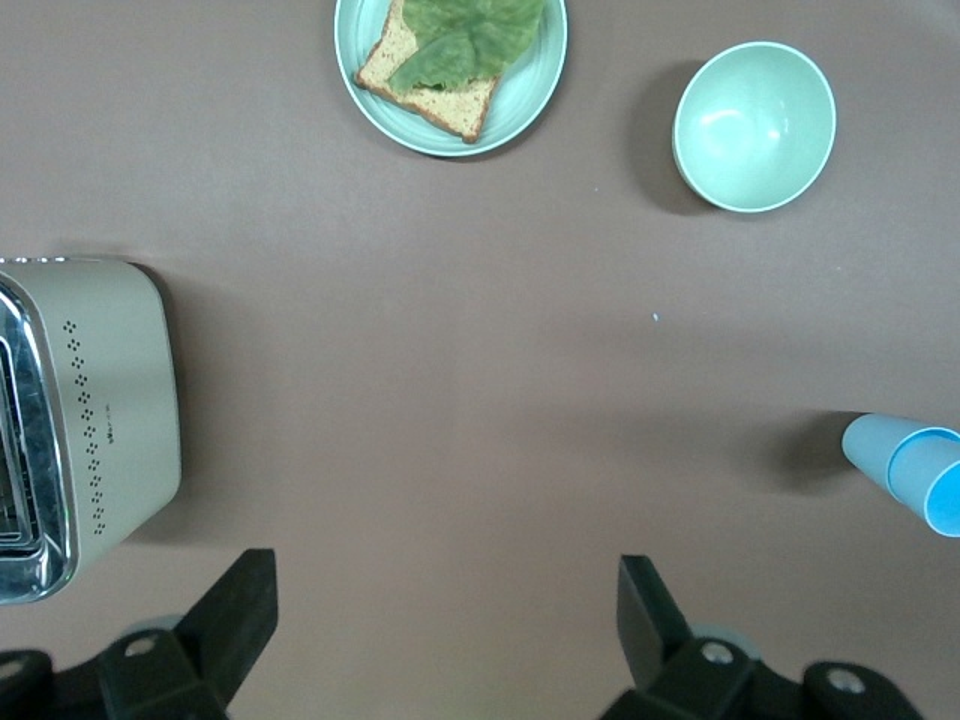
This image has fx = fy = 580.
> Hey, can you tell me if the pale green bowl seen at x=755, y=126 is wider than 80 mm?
yes
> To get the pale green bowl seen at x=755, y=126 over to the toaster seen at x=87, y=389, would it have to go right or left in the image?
left
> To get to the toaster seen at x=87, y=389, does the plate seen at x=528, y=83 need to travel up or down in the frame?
down
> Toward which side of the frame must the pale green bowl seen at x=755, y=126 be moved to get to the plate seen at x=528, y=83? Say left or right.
left
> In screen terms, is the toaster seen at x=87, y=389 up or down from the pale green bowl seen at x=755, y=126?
down
